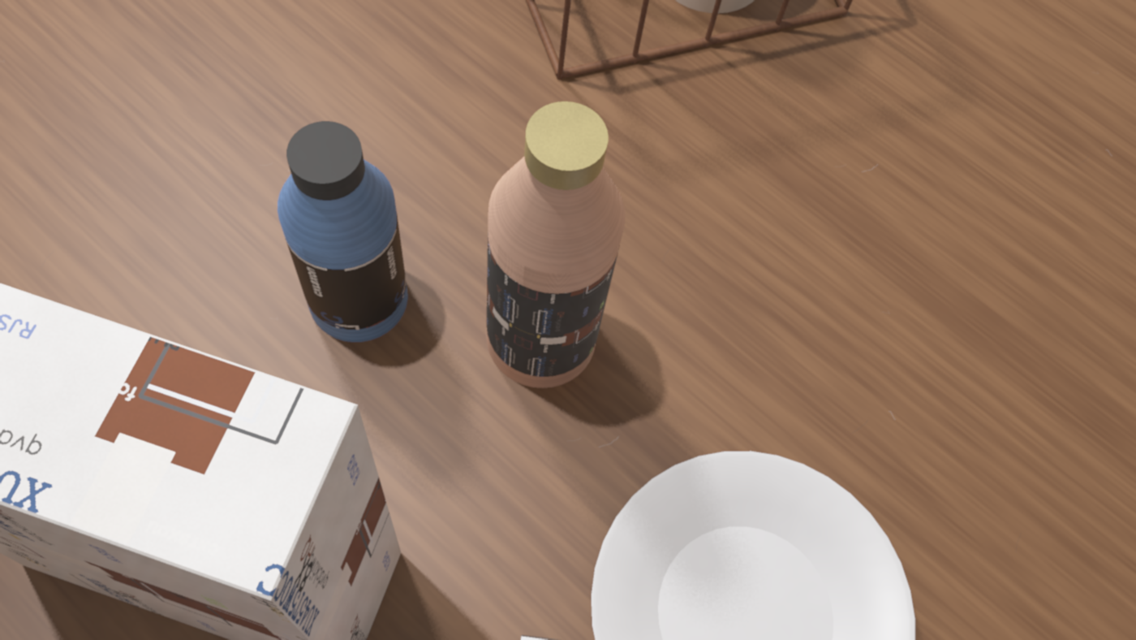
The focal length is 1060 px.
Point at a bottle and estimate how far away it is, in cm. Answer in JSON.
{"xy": [342, 234], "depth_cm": 44.9}
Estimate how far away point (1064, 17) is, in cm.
66.6
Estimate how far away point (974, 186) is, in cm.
60.6
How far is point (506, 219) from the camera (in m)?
0.418
